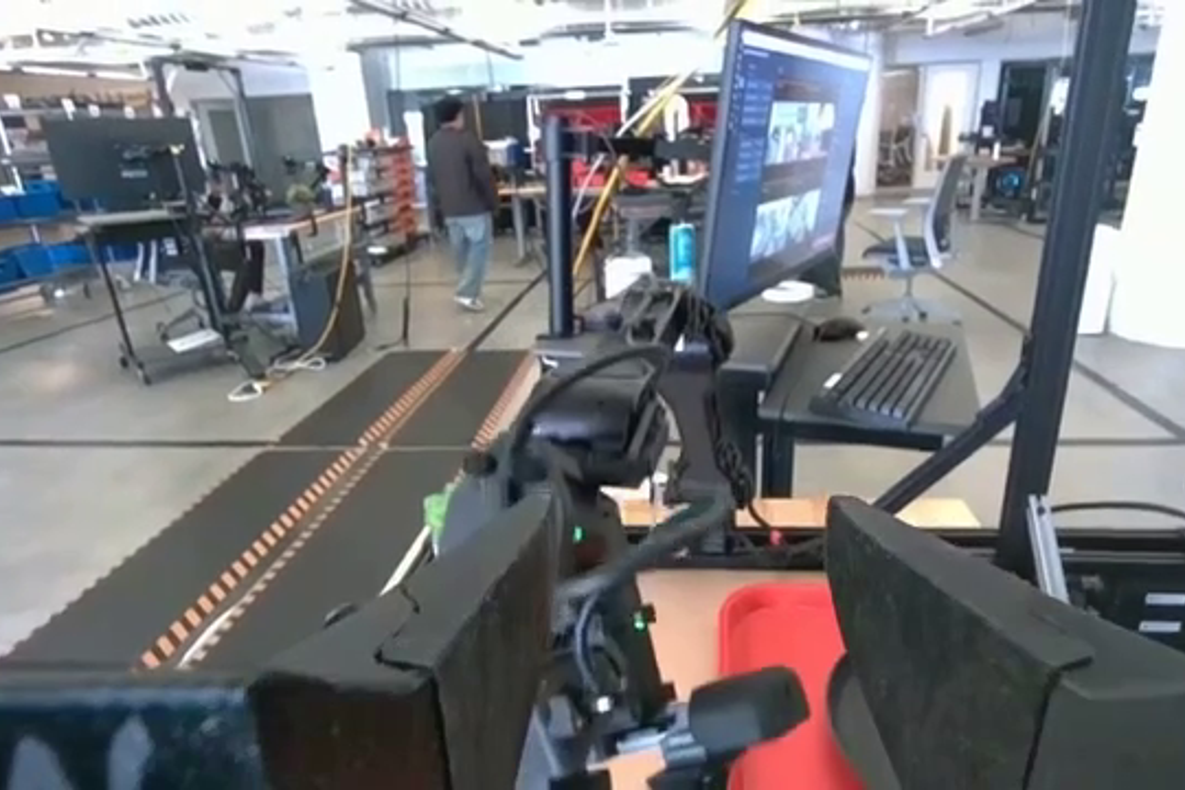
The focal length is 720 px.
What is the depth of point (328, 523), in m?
2.785
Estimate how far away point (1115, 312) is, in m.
4.344
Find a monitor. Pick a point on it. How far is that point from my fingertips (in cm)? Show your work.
Where the fingertips would meet: pixel (694, 529), depth ≈ 11.0 cm
Monitor: pixel (110, 156), depth ≈ 408.3 cm
Ahead = object depth - fingertip depth = 408.3 - 11.0 = 397.3 cm
Right of the fingertips ≈ -300.7 cm
Down from the fingertips ≈ -145.8 cm
Total distance = sqrt(ahead^2 + right^2 + down^2) = sqrt(397.3^2 + (-300.7)^2 + (-145.8)^2) = 519.2 cm
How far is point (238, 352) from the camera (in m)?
4.560
